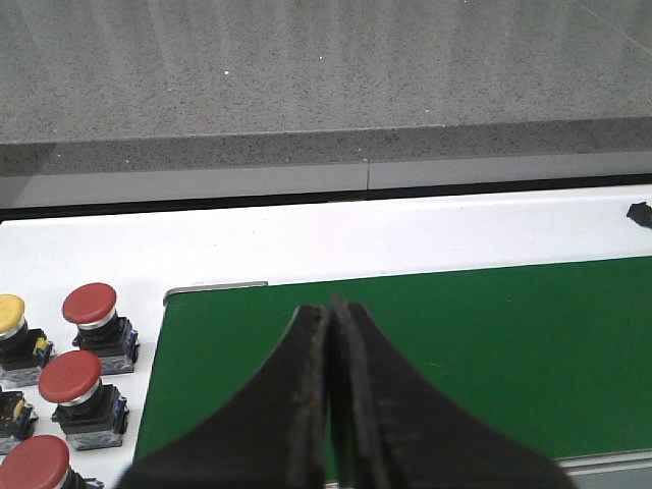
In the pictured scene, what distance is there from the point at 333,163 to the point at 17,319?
0.32m

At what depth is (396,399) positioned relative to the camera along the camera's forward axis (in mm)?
73

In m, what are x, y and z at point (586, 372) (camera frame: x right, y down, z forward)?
(0.165, 0.096, 0.321)

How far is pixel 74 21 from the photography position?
77.4cm

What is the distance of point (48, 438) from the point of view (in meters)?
0.29

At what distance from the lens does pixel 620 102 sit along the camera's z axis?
541mm

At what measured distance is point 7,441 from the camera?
1.129 ft

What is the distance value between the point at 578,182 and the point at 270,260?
1.211ft

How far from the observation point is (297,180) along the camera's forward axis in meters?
0.56

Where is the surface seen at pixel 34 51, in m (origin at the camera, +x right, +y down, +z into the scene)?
(-0.399, -0.232, 0.686)

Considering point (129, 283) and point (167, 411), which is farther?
point (129, 283)

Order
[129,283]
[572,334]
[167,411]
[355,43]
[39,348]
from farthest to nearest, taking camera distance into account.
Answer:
1. [355,43]
2. [129,283]
3. [39,348]
4. [572,334]
5. [167,411]

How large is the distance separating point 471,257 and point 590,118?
7.51 inches

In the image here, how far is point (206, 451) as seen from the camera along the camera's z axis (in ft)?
0.19

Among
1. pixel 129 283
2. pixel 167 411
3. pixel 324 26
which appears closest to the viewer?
pixel 167 411

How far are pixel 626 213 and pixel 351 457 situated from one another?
569 millimetres

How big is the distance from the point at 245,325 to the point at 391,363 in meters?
0.28

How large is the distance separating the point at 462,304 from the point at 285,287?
0.433 ft

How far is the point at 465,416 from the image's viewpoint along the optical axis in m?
0.07

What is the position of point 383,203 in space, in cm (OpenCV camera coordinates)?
(6.5, -2.1, 57.0)

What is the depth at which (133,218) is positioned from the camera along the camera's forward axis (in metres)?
0.56

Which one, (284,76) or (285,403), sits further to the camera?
(284,76)

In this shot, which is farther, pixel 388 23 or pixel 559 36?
pixel 388 23
